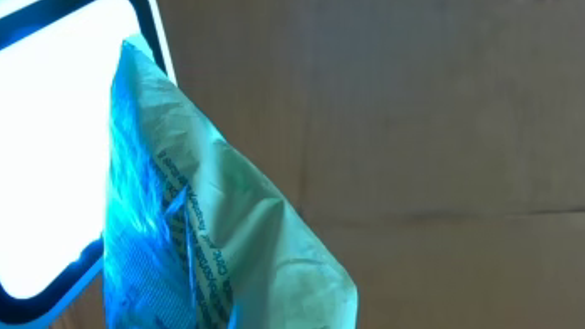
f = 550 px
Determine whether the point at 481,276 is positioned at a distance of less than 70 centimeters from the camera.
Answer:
Yes
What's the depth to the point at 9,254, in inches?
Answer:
5.1 inches
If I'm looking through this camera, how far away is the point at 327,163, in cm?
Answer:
26.2 centimeters
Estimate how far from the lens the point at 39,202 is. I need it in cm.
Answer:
13.8 centimeters
